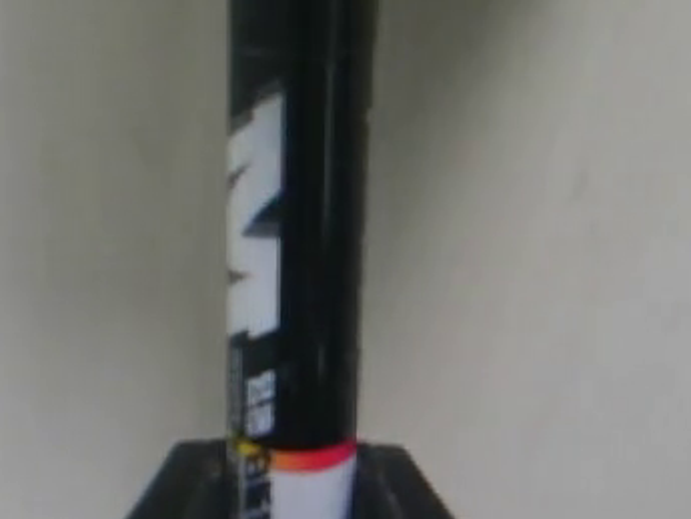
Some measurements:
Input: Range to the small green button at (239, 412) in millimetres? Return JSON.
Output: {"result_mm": null}
Input: Depth estimate for pixel (539, 41), please. Answer in millimetres. Return JSON.
Output: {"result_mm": 120}
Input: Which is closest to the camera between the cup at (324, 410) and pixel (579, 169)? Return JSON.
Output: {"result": null}
Input: What's the camera depth reading for pixel (169, 49) in millimetres? Return JSON.
Output: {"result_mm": 125}
